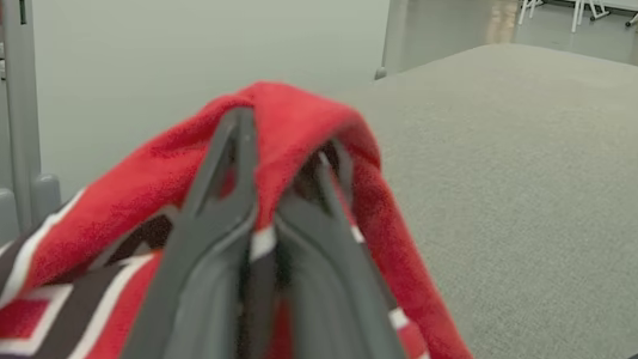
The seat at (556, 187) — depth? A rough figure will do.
Approximately 68 cm.

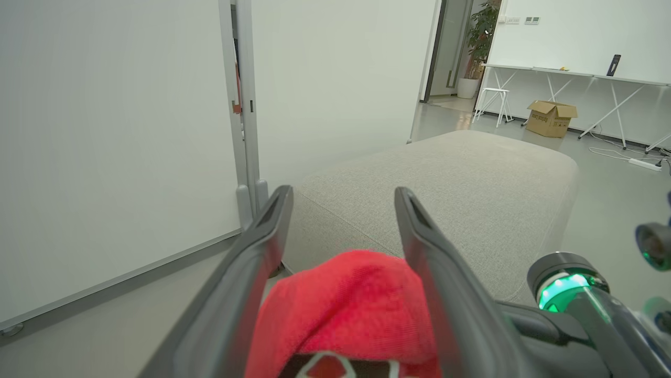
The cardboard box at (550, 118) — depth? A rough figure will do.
Approximately 270 cm.

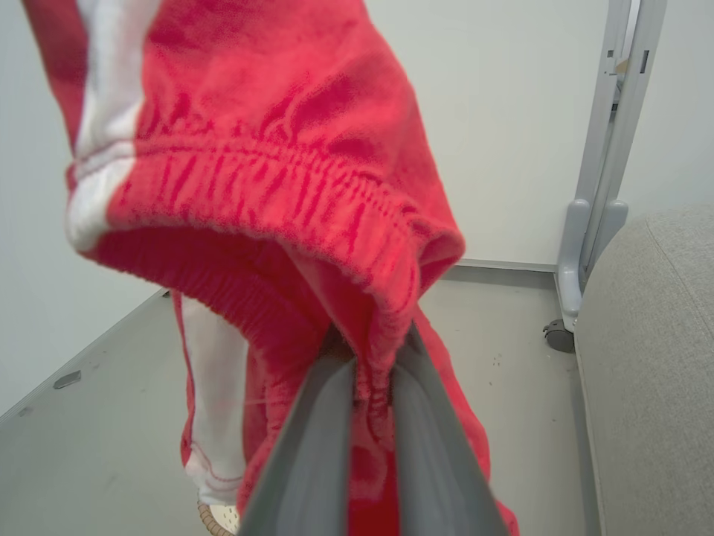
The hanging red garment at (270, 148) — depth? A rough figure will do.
Approximately 7 cm.

